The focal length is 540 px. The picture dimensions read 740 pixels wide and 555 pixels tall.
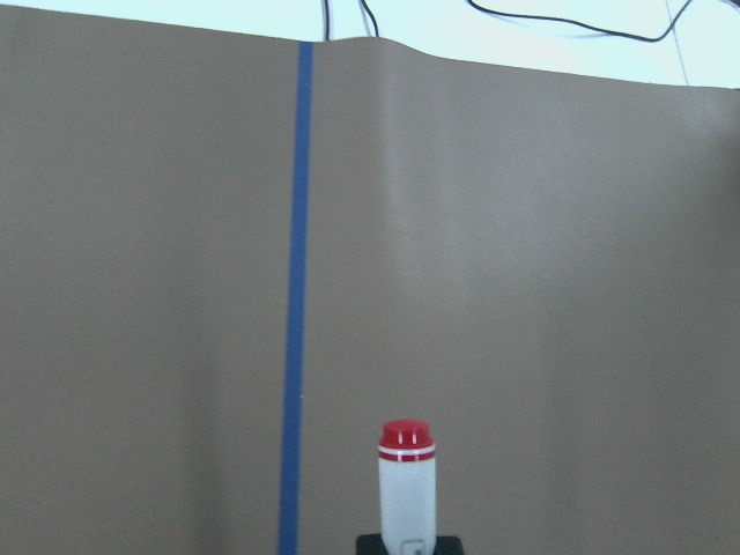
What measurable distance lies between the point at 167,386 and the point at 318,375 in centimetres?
8.1

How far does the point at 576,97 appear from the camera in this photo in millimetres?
409

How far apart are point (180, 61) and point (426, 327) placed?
24.1 cm

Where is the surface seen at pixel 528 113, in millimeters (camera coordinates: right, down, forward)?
(117, -122, 394)

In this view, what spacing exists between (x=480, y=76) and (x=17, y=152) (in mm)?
312

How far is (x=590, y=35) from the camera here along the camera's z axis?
53.9 cm

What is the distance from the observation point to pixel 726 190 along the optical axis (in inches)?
15.78

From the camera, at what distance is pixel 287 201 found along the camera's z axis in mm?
333

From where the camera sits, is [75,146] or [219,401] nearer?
[219,401]

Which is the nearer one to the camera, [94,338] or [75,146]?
[94,338]

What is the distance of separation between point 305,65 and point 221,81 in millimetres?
59

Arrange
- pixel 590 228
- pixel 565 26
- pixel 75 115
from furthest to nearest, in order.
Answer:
pixel 565 26 → pixel 590 228 → pixel 75 115

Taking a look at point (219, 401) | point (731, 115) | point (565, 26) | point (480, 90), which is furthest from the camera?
point (565, 26)

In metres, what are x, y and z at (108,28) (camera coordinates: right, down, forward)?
(-0.179, -0.172, 0.366)

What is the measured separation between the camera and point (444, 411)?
0.304m

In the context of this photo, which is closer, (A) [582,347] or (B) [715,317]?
(A) [582,347]

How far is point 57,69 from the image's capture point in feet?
1.127

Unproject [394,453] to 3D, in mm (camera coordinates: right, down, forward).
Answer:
(7, 47, 144)

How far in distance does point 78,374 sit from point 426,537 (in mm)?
218

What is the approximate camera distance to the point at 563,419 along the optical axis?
311mm

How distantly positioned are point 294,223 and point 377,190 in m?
0.060

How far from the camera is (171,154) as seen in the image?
333 mm

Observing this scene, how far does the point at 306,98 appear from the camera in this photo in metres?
0.363
